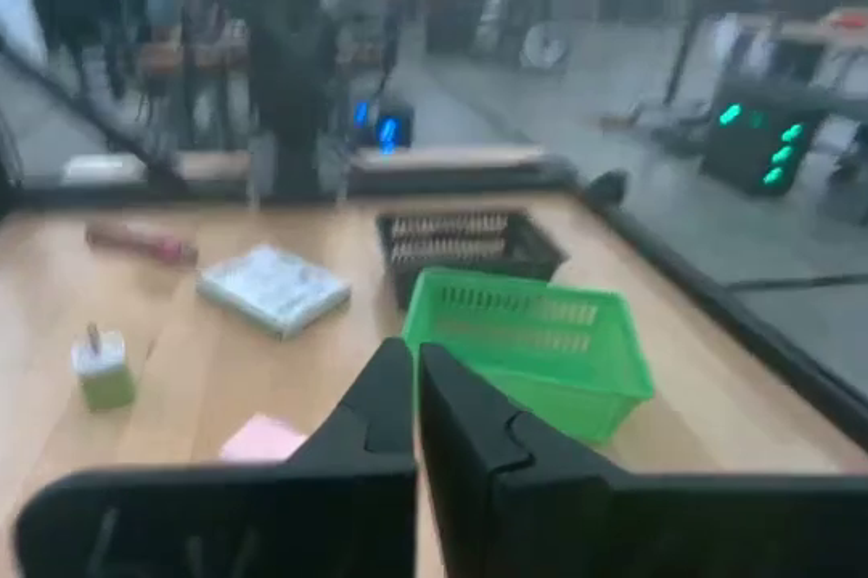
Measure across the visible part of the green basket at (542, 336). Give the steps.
Physical span ≈ 17.7 cm
Edges: (420, 277), (652, 395)
Span in the image = √((652 - 420)² + (395 - 277)²) = 260 px
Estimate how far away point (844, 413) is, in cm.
35.2
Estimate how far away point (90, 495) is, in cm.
3.3
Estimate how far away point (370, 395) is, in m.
0.078
